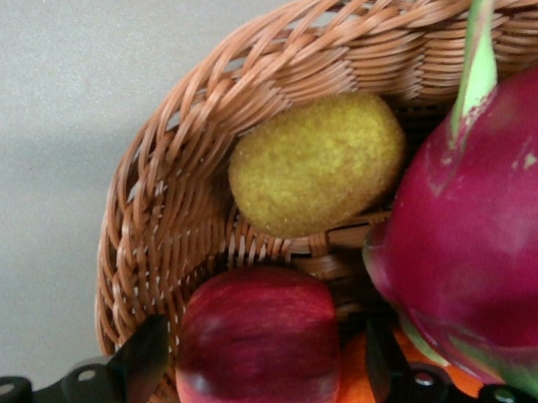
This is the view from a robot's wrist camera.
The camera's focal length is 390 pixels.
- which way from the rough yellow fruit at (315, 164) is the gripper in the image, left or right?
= left
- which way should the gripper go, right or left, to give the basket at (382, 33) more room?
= left
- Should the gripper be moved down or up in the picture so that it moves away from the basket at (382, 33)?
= down
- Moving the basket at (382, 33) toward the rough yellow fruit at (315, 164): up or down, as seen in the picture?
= down
